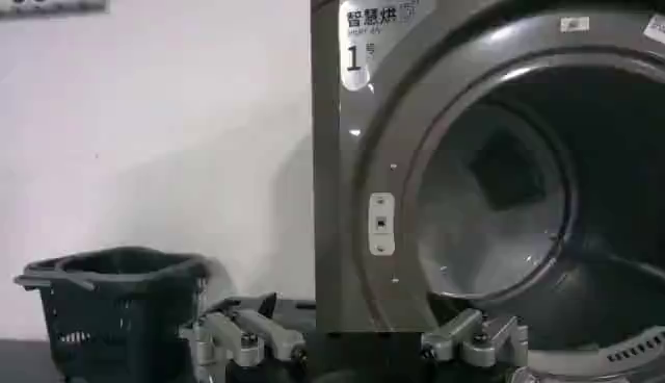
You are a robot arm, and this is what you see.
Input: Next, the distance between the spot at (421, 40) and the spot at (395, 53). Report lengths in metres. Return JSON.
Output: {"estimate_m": 0.012}
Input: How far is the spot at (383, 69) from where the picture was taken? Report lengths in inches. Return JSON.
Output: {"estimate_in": 5.6}
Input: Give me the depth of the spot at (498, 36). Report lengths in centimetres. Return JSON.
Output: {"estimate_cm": 14.6}
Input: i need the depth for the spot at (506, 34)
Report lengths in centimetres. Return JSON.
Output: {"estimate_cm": 14.5}
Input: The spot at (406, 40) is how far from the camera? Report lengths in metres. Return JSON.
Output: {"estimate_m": 0.142}
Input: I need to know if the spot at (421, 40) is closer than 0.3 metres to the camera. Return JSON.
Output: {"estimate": true}
